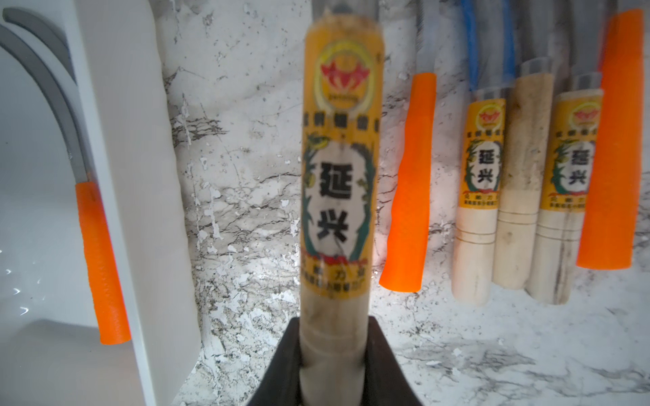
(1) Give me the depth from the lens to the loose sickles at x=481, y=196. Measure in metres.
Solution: 0.145
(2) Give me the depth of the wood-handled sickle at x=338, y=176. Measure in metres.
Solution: 0.056
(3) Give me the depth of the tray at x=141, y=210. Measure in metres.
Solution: 0.144
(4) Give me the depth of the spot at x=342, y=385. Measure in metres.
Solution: 0.060
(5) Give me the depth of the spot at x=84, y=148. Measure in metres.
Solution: 0.198
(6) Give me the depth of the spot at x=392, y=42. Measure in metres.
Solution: 0.155
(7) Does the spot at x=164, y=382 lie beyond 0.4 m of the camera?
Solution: no
